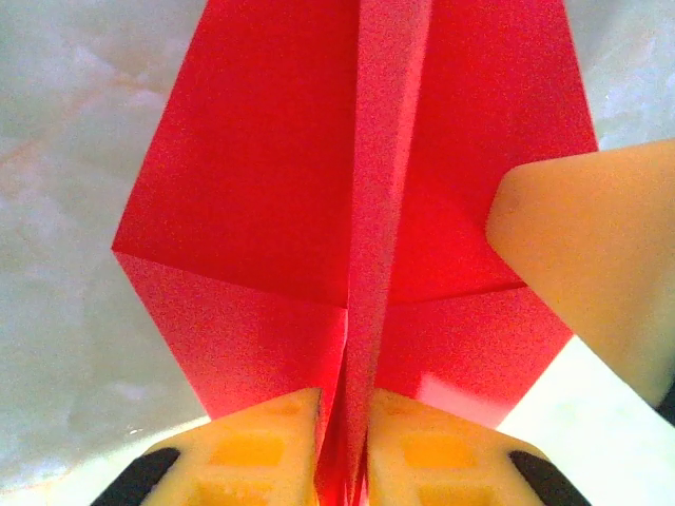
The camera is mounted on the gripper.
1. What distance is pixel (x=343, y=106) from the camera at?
Approx. 89 millimeters.
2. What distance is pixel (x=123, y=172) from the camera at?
Approx. 80 millimeters.
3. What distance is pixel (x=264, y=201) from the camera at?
Approx. 90 millimeters.
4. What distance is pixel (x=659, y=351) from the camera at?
Approx. 51 millimeters.
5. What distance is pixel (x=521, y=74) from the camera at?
Approx. 101 millimeters.
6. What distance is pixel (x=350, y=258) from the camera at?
Approx. 95 millimeters.
